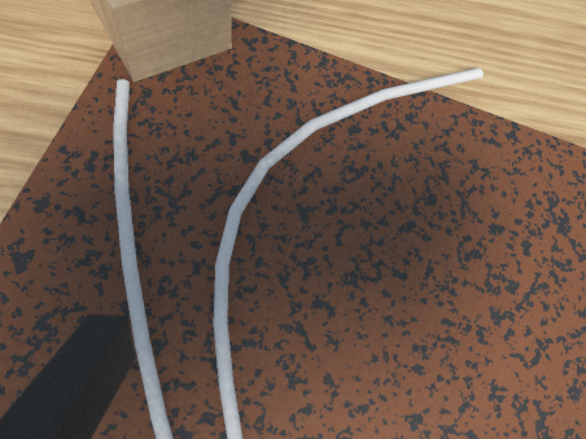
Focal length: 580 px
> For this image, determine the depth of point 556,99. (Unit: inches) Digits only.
9.8
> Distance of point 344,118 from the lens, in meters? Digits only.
0.236
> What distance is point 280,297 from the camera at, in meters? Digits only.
0.207
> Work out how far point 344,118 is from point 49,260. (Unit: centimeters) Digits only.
11.8
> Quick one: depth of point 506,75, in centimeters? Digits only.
25.2
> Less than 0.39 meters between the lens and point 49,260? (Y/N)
Y
